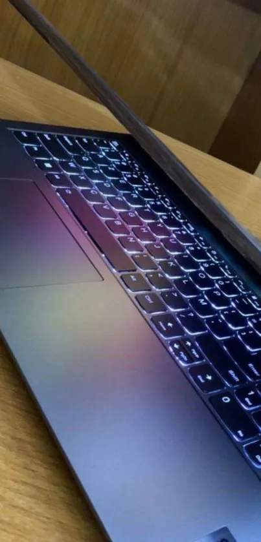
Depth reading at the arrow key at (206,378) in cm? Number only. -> 45.5
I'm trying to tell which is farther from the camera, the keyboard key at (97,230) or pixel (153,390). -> keyboard key at (97,230)
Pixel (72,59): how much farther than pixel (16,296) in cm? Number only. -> 14.2
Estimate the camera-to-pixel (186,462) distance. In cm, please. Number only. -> 40.7
